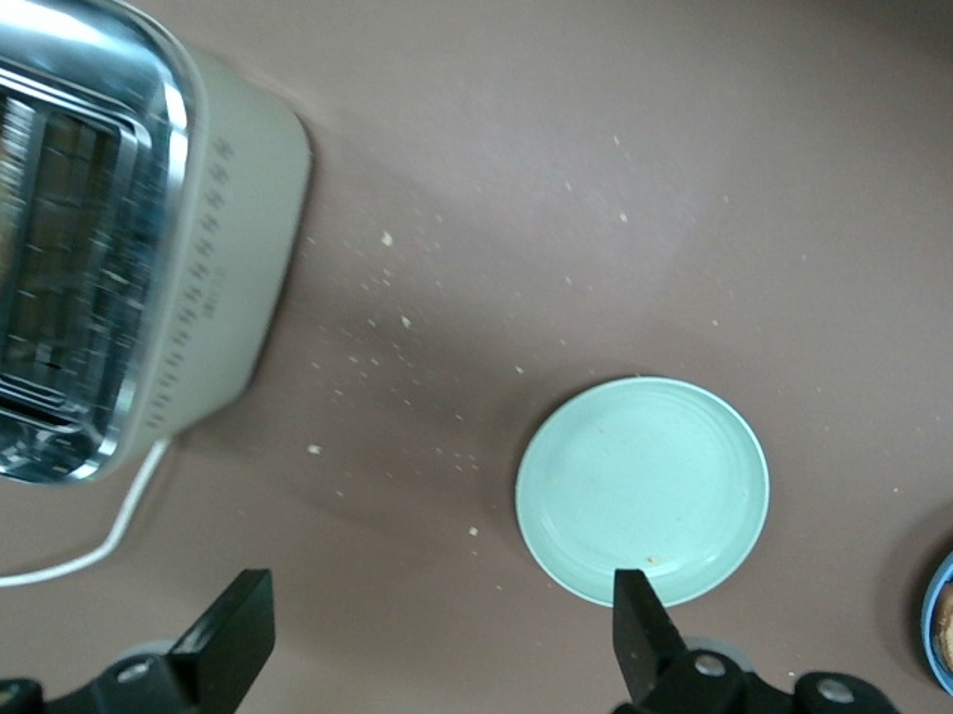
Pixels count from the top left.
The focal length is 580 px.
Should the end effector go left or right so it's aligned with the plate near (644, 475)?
right
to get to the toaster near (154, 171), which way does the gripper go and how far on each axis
left by 142 mm, up by 142 mm, forward by 115 mm
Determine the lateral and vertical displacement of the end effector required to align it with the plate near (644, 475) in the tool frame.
right by 143 mm, down by 56 mm
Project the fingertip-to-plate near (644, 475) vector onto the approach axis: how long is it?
303 mm
